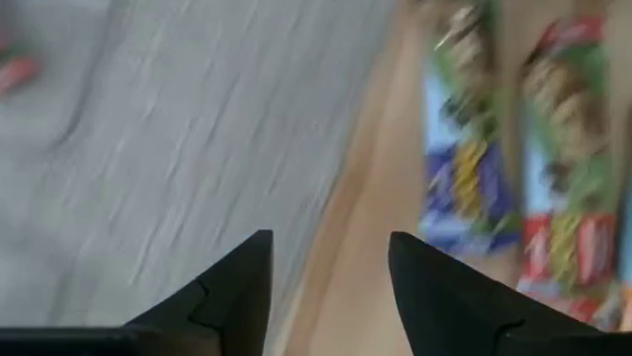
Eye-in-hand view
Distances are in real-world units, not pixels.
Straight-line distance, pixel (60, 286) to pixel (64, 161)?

66 millimeters

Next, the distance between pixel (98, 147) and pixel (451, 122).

178 millimeters

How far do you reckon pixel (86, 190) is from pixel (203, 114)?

74 millimeters

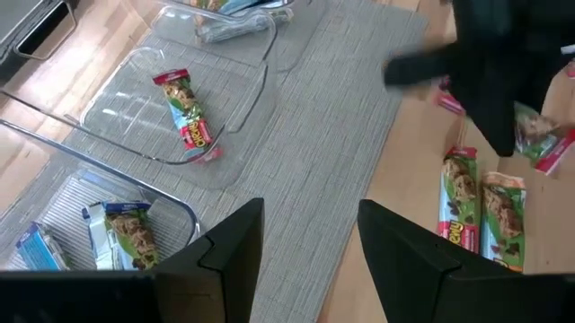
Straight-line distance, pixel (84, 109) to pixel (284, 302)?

349 millimeters

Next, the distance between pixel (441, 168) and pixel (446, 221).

63 millimeters

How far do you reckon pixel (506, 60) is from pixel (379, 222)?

209 millimeters

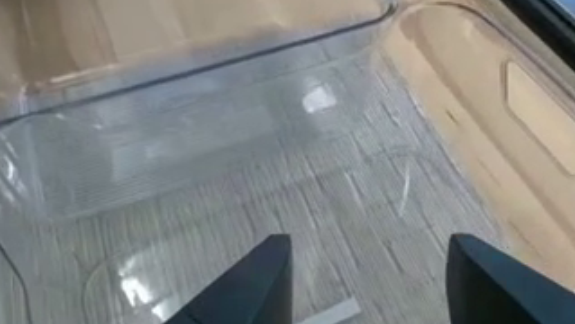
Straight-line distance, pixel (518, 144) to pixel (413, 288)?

131 millimeters

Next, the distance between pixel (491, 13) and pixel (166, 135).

287 millimeters

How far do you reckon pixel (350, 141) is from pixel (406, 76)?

76 millimeters

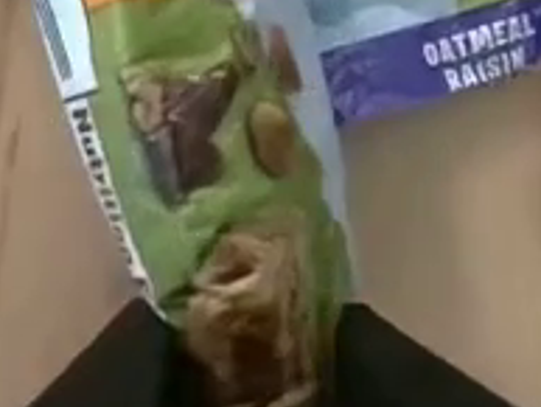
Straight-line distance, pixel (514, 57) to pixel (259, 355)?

52 millimeters

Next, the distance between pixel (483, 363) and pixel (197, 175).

53 millimeters

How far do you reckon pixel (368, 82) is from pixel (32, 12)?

40 millimeters

